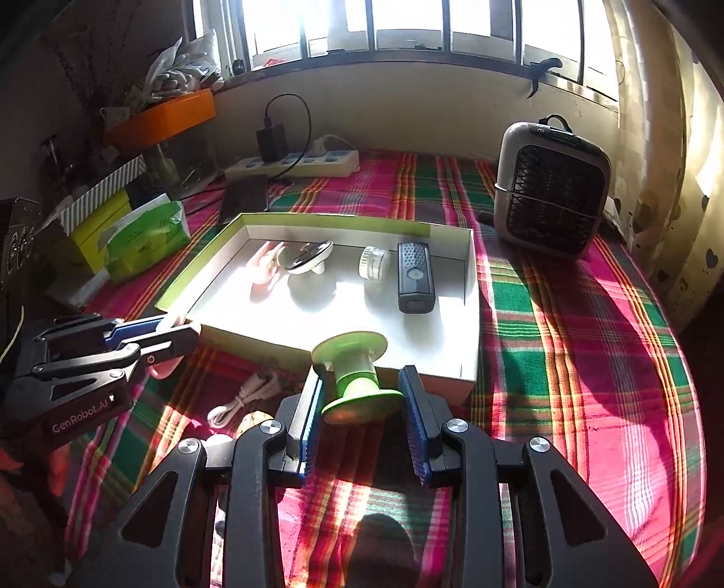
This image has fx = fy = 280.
What depth does the camera see the surface at x=466, y=326 at?
A. 9.6 centimetres B. 19.1 centimetres
B. 19.1 centimetres
What depth does the camera see the surface at x=363, y=273 at?
A. 40.0 centimetres B. 71.3 centimetres C. 127.0 centimetres D. 22.5 centimetres
D. 22.5 centimetres
What depth does the camera see the surface at x=369, y=156 at?
A. 47.9 centimetres B. 77.5 centimetres
A. 47.9 centimetres
What depth does the camera see the surface at x=552, y=144 at?
A. 34.2 centimetres B. 17.0 centimetres
B. 17.0 centimetres
What depth does the camera see the surface at x=264, y=90 at?
A. 43.5 centimetres B. 22.1 centimetres
A. 43.5 centimetres
What depth does the camera see the surface at x=372, y=474 at?
A. 26.2 centimetres B. 13.4 centimetres
B. 13.4 centimetres
Calculate the distance from the surface at x=456, y=265 to the surface at x=552, y=144.
A. 9.2 centimetres B. 5.6 centimetres C. 15.0 centimetres D. 24.6 centimetres
C. 15.0 centimetres
